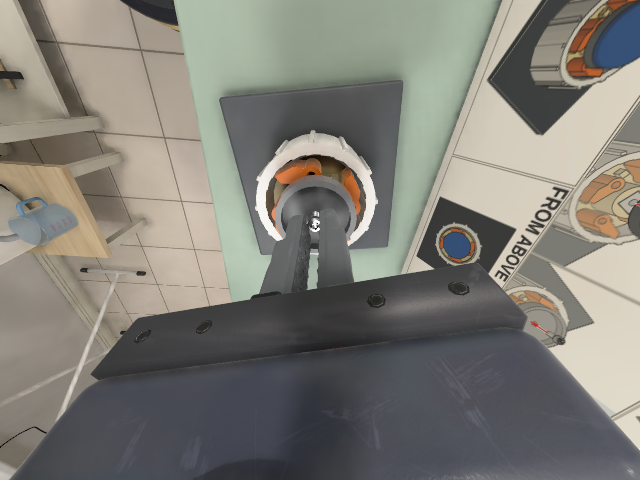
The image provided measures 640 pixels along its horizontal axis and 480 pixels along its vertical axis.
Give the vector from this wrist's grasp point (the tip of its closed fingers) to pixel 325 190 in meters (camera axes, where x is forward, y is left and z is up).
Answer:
(0.003, -0.007, 0.024)

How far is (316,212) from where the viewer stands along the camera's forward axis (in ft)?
0.538

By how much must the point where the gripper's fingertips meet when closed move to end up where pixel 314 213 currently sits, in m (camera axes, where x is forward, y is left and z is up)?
(0.007, 0.001, 0.009)

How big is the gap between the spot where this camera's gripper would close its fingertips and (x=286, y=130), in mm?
97

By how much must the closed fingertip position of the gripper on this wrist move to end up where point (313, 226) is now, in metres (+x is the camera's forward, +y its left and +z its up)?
(-0.001, 0.001, -0.001)

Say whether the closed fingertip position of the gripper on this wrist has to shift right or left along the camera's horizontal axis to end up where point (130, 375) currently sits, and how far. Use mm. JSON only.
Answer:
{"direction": "left", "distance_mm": 47}

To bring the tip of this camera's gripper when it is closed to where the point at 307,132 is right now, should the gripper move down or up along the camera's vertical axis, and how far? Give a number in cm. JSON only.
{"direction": "up", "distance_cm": 8.3}

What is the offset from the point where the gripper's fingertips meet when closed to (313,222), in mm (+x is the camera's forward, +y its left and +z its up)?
(-2, 1, 1)

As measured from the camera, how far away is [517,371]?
0.130ft

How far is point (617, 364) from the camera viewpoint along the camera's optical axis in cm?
14.5

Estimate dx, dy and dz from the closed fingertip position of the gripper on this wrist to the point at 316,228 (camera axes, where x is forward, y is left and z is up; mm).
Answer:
(0, -1, -2)

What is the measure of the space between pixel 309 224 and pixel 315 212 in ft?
0.052

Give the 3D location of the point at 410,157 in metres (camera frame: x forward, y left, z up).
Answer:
(0.220, -0.087, 0.080)

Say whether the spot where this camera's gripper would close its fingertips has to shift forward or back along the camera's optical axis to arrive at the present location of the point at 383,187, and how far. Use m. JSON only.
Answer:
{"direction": "forward", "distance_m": 0.068}

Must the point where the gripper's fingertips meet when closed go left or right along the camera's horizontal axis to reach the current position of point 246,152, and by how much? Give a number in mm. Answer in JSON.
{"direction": "left", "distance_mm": 64}

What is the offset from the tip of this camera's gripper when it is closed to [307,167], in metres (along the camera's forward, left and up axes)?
(-0.001, 0.005, 0.039)

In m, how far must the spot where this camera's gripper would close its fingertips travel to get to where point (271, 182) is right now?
0.060

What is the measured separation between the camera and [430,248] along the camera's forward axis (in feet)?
0.807
